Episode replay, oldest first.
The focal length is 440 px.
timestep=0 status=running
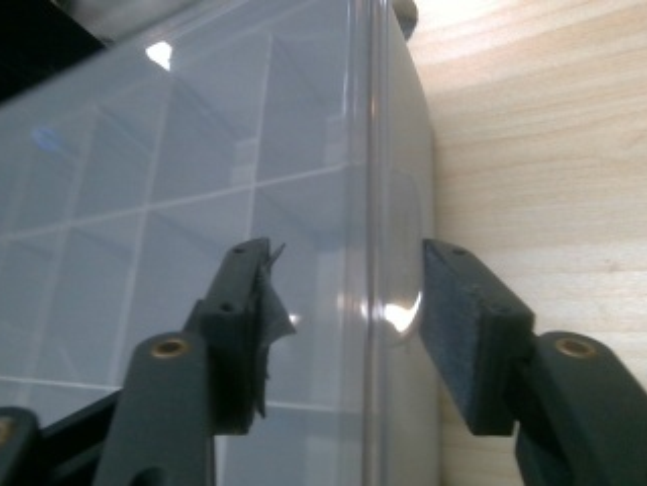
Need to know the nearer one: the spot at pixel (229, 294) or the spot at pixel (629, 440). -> Going with the spot at pixel (629, 440).
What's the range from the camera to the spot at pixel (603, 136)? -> I'd estimate 161 millimeters.
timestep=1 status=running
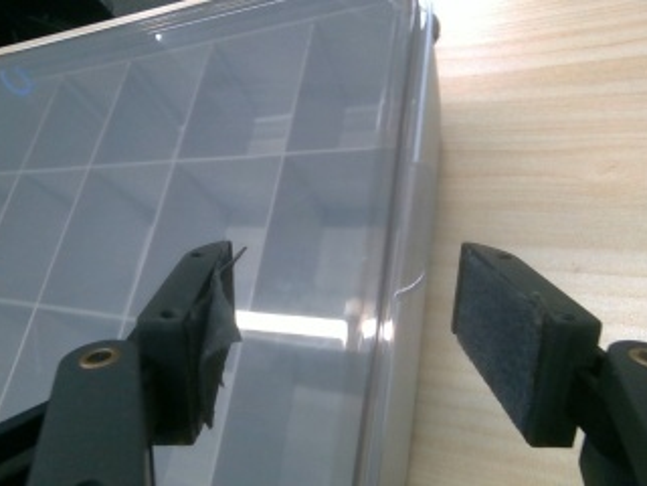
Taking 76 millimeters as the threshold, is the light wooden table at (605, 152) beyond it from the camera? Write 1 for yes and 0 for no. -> 1
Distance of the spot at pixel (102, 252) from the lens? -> The camera is 221 millimeters from the spot at pixel (102, 252).
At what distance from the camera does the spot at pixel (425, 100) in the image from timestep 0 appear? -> It's 188 millimeters away.
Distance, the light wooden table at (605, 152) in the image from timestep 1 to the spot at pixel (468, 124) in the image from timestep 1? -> 59 millimeters
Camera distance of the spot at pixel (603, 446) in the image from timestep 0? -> Maybe 51 millimeters.
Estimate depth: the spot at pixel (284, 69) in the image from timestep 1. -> Somewhere near 216 millimeters.
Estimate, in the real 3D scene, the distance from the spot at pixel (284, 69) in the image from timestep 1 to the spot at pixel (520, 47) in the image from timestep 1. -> Straight line: 117 millimeters.
